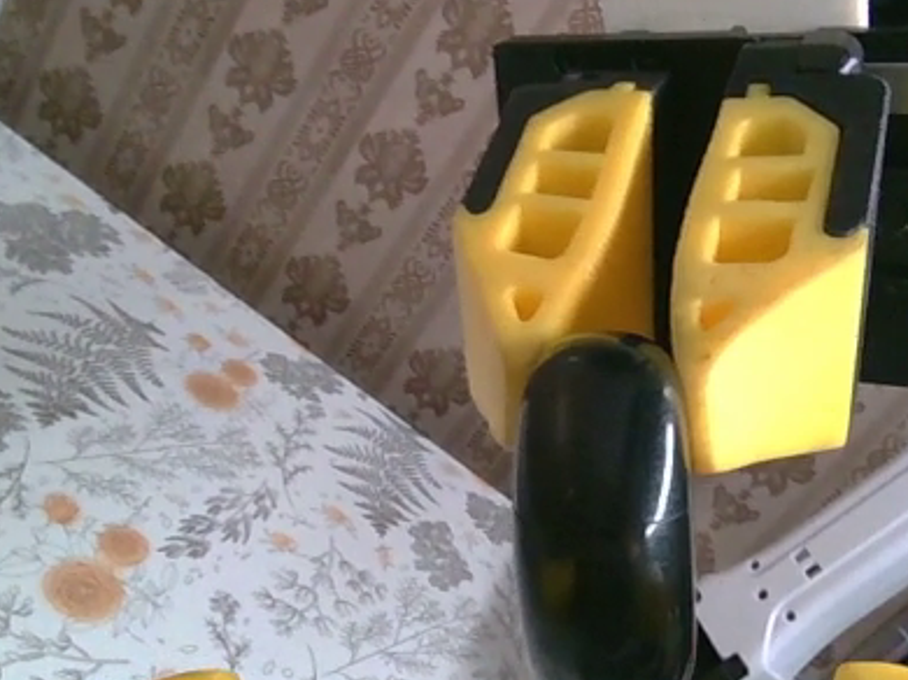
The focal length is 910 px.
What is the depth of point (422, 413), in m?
0.853
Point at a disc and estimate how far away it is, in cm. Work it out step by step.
Position in the image: (604, 539)
Edge pixels: (514, 539), (691, 528)
Size in the image = sqrt((691 - 514)**2 + (539 - 528)**2) = 177 px
True size ~ 2.0 cm
Depth = focal length * true size / size in the image = 910 * 2.0 / 177 = 10.3 cm
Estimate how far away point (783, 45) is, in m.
0.158
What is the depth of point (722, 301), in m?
0.121
